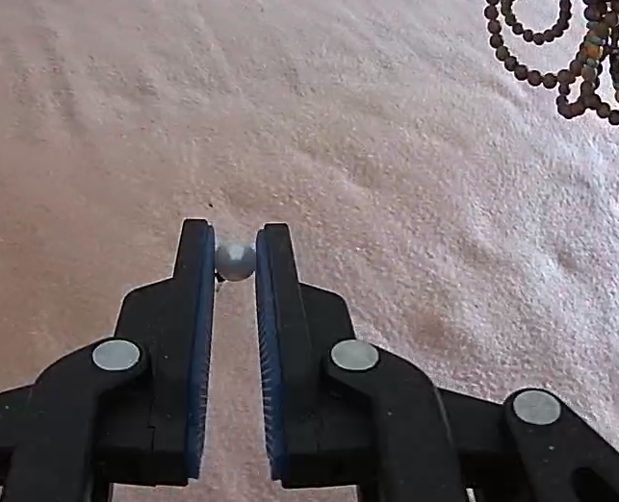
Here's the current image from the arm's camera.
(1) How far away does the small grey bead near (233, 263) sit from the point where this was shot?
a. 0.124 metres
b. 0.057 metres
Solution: a
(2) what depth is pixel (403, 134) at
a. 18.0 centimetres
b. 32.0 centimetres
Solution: b
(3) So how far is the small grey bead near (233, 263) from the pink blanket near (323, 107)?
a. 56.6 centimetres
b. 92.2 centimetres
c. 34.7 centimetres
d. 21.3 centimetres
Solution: d
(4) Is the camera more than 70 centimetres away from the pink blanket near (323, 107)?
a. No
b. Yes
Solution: a
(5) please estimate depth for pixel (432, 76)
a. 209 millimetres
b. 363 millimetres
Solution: b
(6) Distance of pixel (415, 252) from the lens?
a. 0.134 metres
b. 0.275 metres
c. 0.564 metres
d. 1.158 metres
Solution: b
